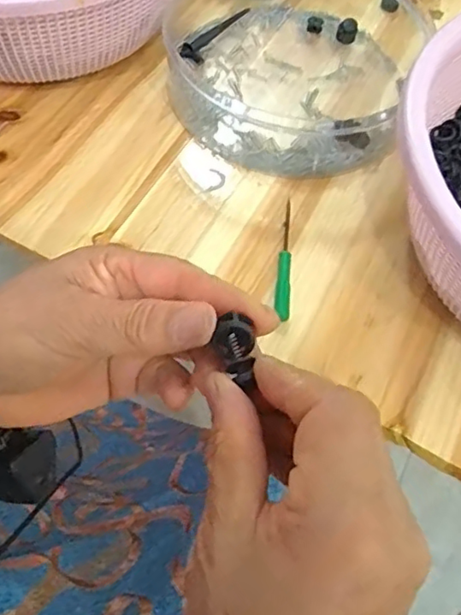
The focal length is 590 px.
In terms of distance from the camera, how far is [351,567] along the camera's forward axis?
15.4cm

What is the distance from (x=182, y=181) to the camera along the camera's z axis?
1.362 ft

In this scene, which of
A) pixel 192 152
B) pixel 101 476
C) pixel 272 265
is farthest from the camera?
pixel 101 476

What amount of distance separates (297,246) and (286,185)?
0.05 metres

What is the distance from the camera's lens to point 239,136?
1.419 feet

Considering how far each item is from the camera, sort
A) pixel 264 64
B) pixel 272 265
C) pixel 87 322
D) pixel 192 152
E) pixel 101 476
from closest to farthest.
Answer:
pixel 87 322 → pixel 272 265 → pixel 192 152 → pixel 264 64 → pixel 101 476

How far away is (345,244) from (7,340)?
0.807 ft

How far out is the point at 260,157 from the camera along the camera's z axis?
42.6 centimetres

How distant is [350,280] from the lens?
38.5 centimetres

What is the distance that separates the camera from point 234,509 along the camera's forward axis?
186 millimetres

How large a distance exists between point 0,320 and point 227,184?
0.23 metres

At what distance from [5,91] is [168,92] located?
0.414 feet

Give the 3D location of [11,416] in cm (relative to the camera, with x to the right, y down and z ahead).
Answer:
(-9.6, 4.8, 25.7)

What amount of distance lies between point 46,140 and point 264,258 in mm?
185

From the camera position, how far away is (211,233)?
0.40 metres

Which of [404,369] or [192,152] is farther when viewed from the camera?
[192,152]

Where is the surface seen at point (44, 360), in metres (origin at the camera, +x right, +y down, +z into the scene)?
(-0.074, 0.021, 0.231)

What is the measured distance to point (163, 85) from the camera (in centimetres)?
45.7

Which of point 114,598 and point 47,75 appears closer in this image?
point 47,75

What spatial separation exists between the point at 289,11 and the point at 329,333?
0.32 metres

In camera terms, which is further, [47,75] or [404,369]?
[47,75]

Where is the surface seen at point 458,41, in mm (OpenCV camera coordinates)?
(137, -160, 351)

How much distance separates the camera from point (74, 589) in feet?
1.63
